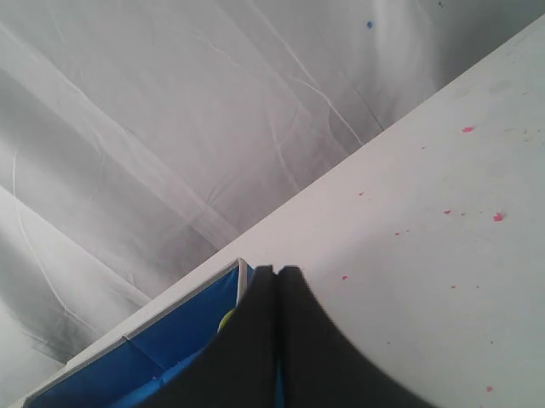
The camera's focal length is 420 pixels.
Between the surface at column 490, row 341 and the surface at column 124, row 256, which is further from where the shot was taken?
The surface at column 124, row 256

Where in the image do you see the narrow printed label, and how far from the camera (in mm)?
I don't see a narrow printed label.

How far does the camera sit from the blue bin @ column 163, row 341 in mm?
About 510 millimeters

